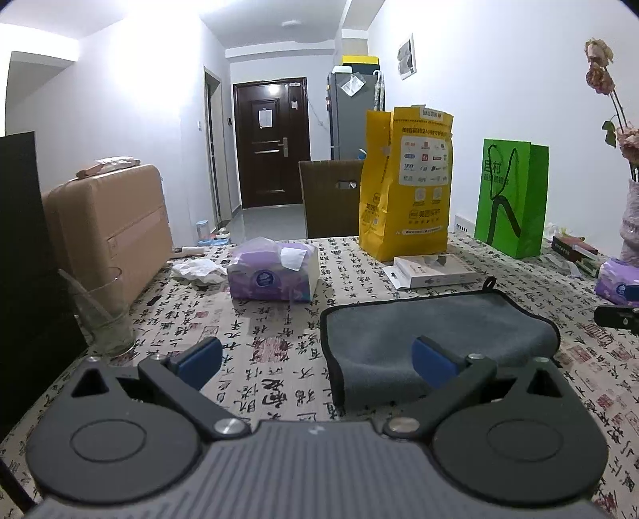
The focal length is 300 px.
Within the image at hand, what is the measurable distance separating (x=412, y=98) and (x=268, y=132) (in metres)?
2.832

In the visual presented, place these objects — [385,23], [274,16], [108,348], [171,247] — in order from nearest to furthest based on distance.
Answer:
[108,348], [171,247], [385,23], [274,16]

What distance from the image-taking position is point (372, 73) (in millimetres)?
2661

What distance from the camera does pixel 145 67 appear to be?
6.659ft

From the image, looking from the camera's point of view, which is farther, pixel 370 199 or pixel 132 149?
pixel 132 149

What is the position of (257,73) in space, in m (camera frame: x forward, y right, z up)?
(3.946, -0.955, 3.052)

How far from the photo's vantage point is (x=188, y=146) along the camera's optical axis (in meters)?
2.570

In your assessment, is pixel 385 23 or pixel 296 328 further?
pixel 385 23

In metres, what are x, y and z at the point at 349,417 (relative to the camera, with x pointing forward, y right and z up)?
(0.254, 0.029, -0.141)

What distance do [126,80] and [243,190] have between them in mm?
2695

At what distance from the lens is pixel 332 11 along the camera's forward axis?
2590mm

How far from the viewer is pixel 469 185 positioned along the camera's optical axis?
1449 mm

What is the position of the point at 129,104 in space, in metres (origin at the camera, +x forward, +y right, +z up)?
(2.145, -1.816, 1.563)

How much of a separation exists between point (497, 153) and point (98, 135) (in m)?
3.269

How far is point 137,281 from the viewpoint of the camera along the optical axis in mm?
465

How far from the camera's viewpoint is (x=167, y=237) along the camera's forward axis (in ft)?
2.037

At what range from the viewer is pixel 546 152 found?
49.3 cm

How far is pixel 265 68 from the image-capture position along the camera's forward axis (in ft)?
12.850

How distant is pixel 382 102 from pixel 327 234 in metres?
2.229

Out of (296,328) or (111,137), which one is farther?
(111,137)

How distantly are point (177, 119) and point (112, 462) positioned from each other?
2.920 metres

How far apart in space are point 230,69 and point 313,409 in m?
5.067

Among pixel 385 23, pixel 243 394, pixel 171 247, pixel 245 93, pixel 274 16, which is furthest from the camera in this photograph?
pixel 245 93
